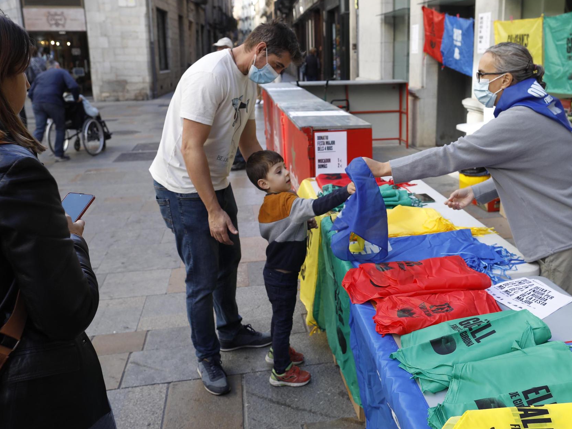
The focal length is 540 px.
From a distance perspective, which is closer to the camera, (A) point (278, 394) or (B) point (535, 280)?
(B) point (535, 280)

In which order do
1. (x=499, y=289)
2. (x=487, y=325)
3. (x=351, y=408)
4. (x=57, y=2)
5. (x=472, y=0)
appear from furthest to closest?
(x=57, y=2) > (x=472, y=0) > (x=351, y=408) > (x=499, y=289) > (x=487, y=325)

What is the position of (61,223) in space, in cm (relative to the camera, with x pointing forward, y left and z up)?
(136, 55, -2)

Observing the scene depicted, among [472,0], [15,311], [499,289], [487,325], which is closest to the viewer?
[15,311]

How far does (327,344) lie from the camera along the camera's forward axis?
3803 millimetres

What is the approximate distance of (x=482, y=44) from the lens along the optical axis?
7.75m

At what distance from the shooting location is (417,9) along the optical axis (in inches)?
420

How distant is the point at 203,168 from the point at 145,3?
2211 cm

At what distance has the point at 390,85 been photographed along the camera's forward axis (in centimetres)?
1137

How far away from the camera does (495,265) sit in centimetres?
265

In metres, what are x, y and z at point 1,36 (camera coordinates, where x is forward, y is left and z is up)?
(1.38, 0.71, 0.44)

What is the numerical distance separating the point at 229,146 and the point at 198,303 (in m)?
0.92

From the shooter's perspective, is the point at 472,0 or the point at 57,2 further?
the point at 57,2

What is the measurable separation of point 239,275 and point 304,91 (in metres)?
5.55

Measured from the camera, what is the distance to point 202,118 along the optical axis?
271cm

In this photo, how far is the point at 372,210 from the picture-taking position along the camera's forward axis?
257 cm

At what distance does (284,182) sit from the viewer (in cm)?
293

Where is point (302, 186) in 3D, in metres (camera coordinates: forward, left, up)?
(4.55, -0.14, 0.23)

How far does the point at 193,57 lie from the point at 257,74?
3701 centimetres

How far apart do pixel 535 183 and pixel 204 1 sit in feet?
133

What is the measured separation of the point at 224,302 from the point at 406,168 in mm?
1681

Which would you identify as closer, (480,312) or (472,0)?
(480,312)

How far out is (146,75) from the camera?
23.1m
